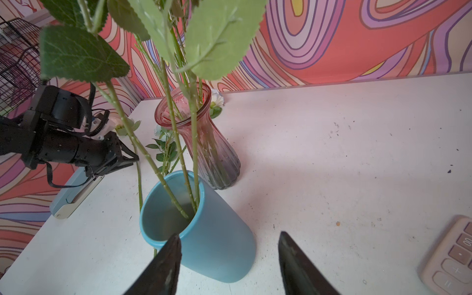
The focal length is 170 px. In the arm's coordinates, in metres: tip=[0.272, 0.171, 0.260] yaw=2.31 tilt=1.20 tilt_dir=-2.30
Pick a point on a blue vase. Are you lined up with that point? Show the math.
Blue vase: at (217, 238)
Spot straight below the gripper: (268, 283)
Error right in the image ≈ -0.035 m
Error up in the image ≈ 0.024 m
Image right, in the arm's axes = (cos(yaw), sin(yaw)) = (cos(2.31), sin(2.31)) = (-0.674, 0.739)
Image up, in the arm's axes = (-sin(yaw), cos(yaw)) = (-0.739, -0.674)
Move = error right · image right + error up · image up = -0.035 · (-0.674, 0.739) + 0.024 · (-0.739, -0.674) = (0.006, -0.042) m
Target = tip + move = (0.272, 0.171) + (0.006, -0.042) = (0.278, 0.129) m
Distance to move = √(0.006² + (-0.042)²) = 0.042 m
Lined up (within 0.02 m)? 0.042 ≥ 0.02, so no
